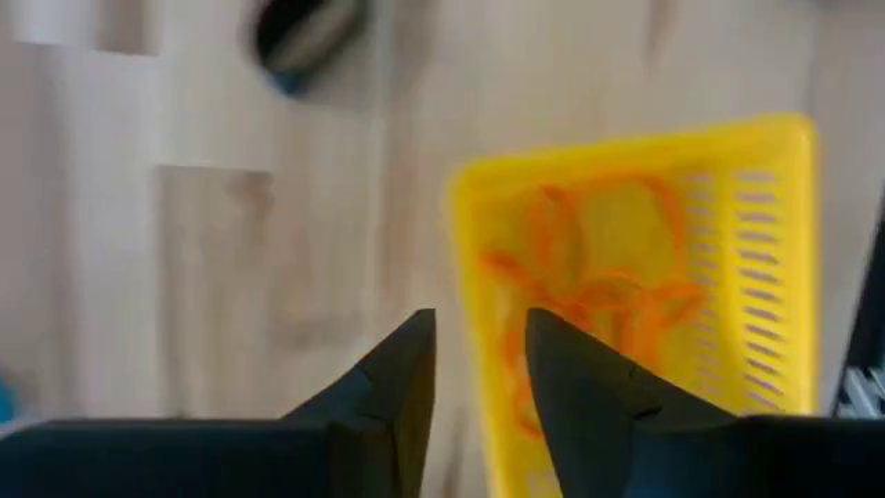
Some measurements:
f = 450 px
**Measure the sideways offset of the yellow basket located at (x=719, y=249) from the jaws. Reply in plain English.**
9.7 centimeters right to line up with the yellow basket located at (x=719, y=249).

